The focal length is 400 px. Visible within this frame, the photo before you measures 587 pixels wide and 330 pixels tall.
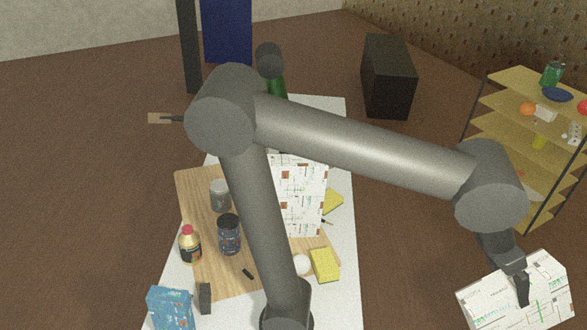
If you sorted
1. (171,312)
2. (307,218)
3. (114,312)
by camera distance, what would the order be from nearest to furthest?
(171,312), (307,218), (114,312)

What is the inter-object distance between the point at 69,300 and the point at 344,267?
53.97 inches

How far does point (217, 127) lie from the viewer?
57.7 cm

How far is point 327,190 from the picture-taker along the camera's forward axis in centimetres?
138.4

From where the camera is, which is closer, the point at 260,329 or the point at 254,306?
the point at 260,329

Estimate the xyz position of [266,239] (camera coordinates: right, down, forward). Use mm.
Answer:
(-51, 140, 748)

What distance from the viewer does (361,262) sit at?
81.35 inches

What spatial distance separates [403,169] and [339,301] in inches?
23.81

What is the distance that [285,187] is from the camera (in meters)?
1.108

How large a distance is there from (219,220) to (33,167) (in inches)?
78.14

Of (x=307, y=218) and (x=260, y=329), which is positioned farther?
(x=307, y=218)

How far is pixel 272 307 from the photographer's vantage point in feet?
2.946

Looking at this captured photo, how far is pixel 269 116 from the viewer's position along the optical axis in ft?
1.924

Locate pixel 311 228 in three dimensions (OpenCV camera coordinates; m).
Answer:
(0.055, 0.194, 1.223)

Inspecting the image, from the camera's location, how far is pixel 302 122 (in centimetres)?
58.9

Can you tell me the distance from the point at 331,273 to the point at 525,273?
1.691 feet

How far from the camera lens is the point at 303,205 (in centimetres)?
115.7

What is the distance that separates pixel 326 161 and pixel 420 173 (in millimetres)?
143

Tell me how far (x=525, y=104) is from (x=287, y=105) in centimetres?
198.0

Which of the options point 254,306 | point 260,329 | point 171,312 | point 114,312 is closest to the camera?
point 171,312

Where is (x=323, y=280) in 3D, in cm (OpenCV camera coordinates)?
(8.5, 32.2, 110.9)

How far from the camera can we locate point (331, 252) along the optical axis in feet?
3.801
